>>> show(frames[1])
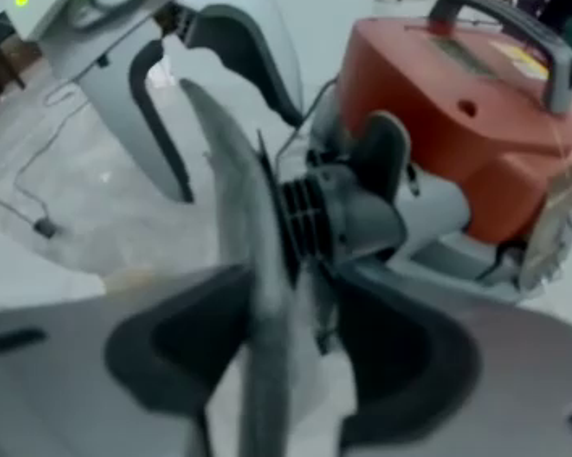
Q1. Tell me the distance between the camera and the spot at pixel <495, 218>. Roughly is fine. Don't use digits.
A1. twelve centimetres

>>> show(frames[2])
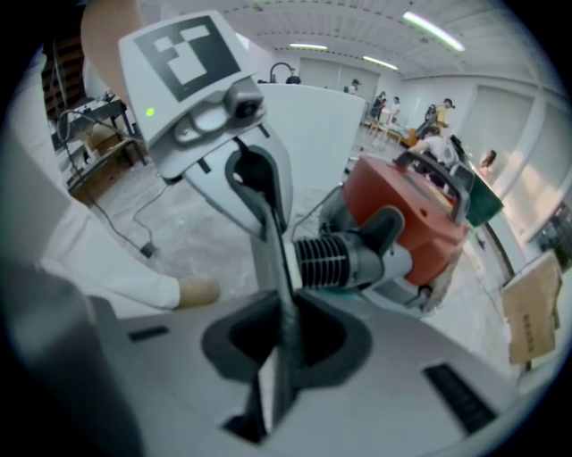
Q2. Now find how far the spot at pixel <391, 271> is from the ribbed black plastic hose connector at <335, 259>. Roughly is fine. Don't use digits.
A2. seven centimetres

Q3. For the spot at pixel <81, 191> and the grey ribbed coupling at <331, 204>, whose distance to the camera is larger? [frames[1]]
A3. the spot at pixel <81, 191>

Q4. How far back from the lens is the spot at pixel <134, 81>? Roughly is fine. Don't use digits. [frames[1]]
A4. ten centimetres

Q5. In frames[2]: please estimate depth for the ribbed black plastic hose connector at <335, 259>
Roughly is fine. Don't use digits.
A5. twelve centimetres

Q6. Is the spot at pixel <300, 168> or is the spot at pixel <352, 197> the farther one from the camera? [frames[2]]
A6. the spot at pixel <300, 168>

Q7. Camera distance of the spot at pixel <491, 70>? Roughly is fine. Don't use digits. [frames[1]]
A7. twelve centimetres

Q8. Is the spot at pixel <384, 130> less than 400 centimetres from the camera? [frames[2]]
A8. yes

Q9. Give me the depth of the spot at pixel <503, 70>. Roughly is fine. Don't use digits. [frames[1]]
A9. twelve centimetres

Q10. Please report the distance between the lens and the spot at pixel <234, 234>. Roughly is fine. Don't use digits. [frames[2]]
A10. sixty-one centimetres

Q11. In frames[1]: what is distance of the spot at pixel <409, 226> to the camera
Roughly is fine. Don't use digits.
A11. thirteen centimetres

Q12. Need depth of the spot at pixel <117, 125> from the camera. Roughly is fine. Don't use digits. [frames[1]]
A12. ten centimetres

